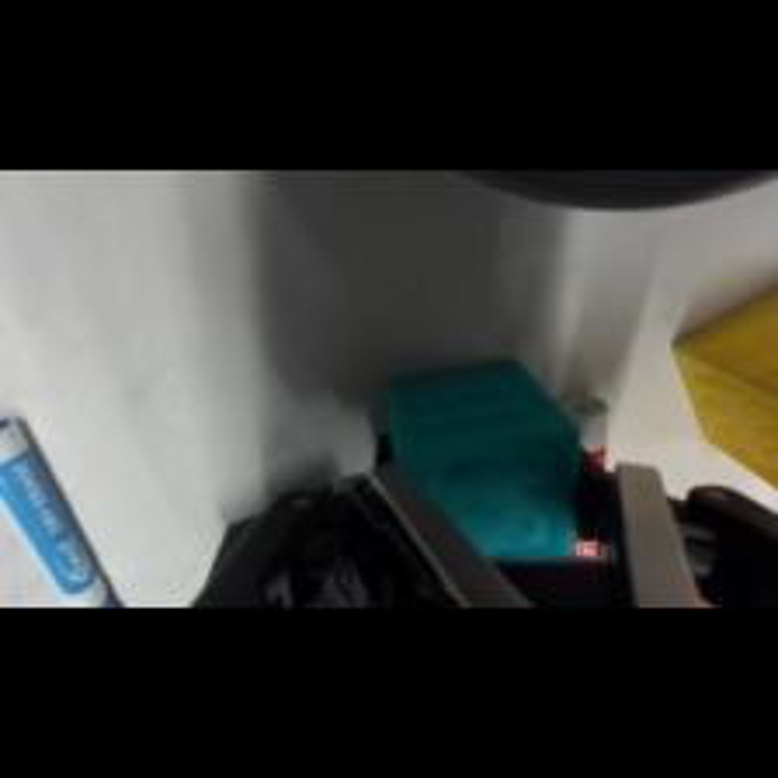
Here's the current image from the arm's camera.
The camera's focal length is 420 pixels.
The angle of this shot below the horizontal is 66 degrees.
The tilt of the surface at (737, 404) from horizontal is 89 degrees.
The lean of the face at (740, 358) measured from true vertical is 3 degrees.
